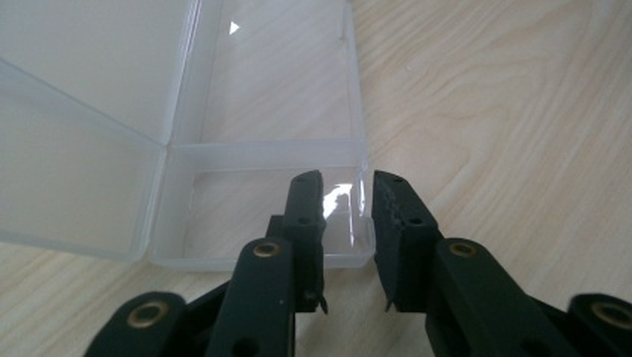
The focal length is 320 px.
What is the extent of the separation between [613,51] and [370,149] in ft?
0.445

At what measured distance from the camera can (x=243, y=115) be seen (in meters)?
0.148

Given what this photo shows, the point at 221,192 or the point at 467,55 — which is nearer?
the point at 221,192

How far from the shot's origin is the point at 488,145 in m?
0.138

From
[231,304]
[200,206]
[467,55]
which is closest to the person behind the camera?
[231,304]

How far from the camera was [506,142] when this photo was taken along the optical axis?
13.8cm

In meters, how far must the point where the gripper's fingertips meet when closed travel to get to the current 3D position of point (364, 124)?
0.045

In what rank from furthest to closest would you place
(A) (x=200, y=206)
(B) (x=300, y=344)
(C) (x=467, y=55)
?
(C) (x=467, y=55)
(A) (x=200, y=206)
(B) (x=300, y=344)

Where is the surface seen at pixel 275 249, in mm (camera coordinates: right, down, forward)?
(-9, 15, 71)

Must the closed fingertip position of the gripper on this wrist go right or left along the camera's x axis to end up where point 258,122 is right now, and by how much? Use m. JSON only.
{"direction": "left", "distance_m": 0.035}

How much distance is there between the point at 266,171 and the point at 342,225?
3.9cm

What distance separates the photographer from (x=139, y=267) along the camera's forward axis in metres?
0.118

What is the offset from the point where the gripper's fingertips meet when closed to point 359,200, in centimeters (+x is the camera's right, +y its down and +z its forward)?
(0.6, 0.0, 0.5)

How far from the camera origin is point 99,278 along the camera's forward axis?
117 mm

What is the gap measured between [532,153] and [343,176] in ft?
0.272

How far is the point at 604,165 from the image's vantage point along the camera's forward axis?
0.132 meters

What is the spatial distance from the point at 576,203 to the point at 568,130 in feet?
0.115

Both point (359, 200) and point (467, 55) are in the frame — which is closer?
point (359, 200)

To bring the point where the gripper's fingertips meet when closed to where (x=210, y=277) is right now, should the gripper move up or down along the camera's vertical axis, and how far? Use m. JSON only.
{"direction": "down", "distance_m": 0.026}

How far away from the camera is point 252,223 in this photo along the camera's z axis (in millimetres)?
125

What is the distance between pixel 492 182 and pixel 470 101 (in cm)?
4.1

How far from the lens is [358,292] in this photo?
113 millimetres

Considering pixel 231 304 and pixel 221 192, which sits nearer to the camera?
pixel 231 304

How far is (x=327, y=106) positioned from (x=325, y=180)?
0.046 meters

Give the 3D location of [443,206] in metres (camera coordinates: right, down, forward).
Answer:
(0.050, 0.011, 0.126)

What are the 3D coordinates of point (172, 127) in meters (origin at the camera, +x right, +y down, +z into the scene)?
(-0.061, -0.022, 0.137)

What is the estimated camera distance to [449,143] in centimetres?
13.8
